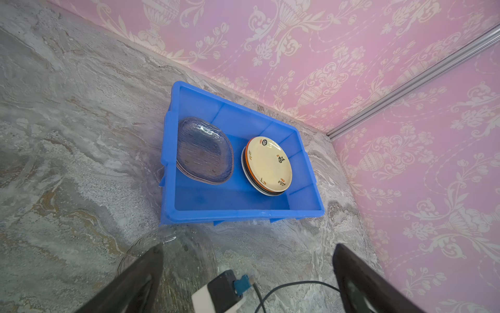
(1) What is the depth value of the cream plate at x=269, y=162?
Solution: About 49.2 cm.
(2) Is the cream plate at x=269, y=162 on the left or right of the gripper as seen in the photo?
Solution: Right.
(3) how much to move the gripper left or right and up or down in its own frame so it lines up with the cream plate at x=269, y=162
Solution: 6.1 cm right, then 15.3 cm down.
